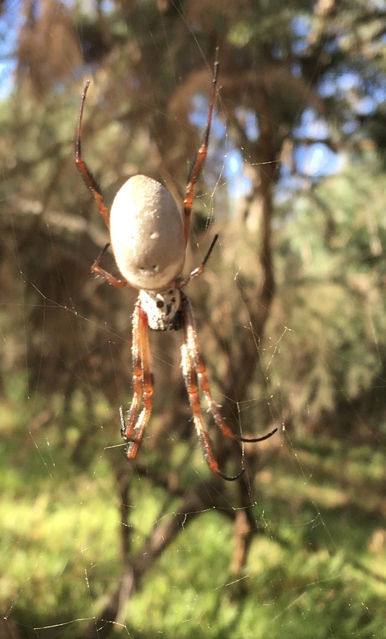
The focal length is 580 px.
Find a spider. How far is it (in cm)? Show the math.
Location: (158, 287)
Endpoints: (88, 83), (225, 479)
Apparent span = √((225 - 88)² + (479 - 83)²) = 419 px
Real span ≈ 6.8 cm
Depth = focal length · real span / apparent span = 580 · 6.8 / 419 = 9.4 cm
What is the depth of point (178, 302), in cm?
10.7
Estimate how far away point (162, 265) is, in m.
0.089
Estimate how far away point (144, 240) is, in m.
0.086
